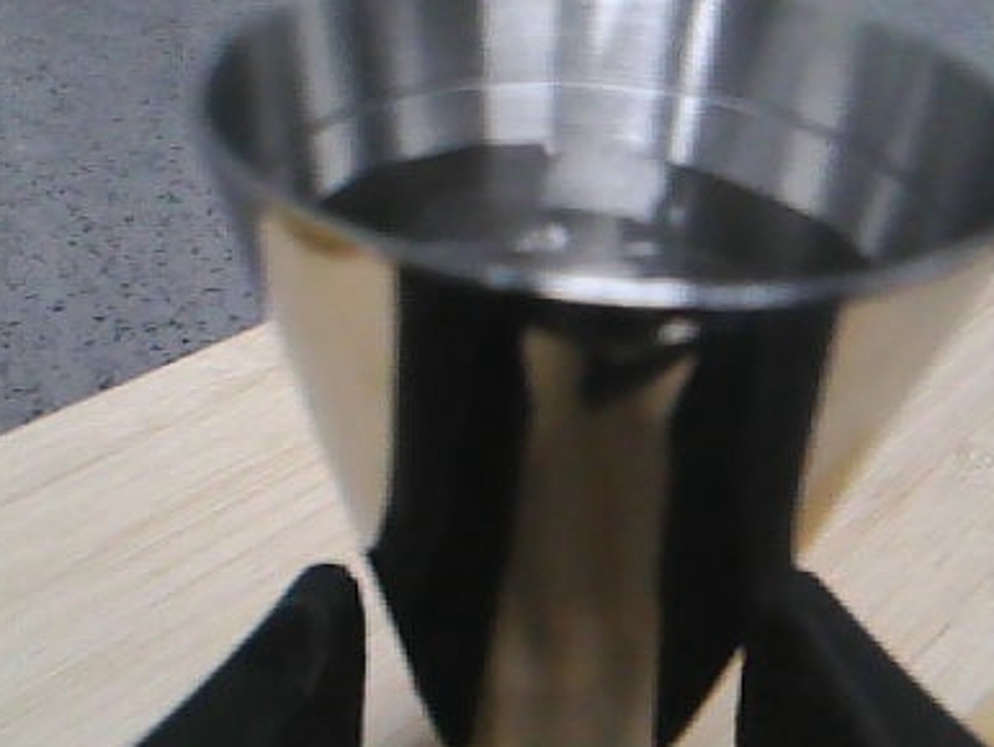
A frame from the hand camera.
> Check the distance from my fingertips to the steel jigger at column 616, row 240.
1.9 inches
